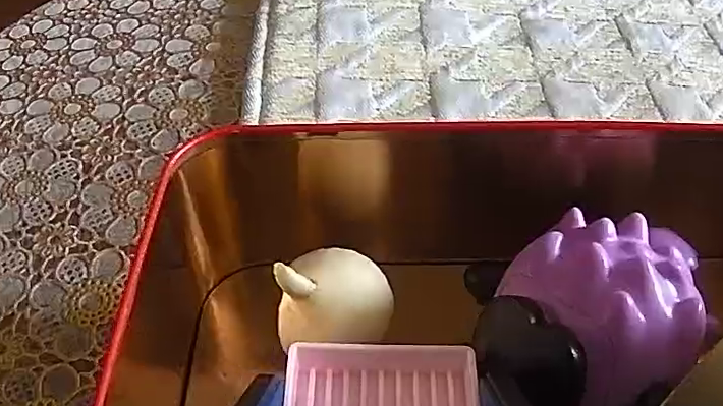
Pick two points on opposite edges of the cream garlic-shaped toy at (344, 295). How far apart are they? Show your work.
Physical span ≈ 2.7 cm
Edges: (279, 302), (392, 291)
Span in the image = sqrt((392 - 279)^2 + (302 - 291)^2) = 114 px
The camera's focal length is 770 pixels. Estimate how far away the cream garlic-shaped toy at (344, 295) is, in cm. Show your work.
Distance from the camera = focal length * physical span / span in the image = 770 * 2.7 / 114 = 18.2 cm
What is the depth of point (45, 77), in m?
0.313
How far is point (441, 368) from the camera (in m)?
0.153
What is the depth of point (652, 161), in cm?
18.2
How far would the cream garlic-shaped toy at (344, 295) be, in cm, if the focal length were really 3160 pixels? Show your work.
Distance from the camera = focal length * physical span / span in the image = 3160 * 2.7 / 114 = 74.8 cm
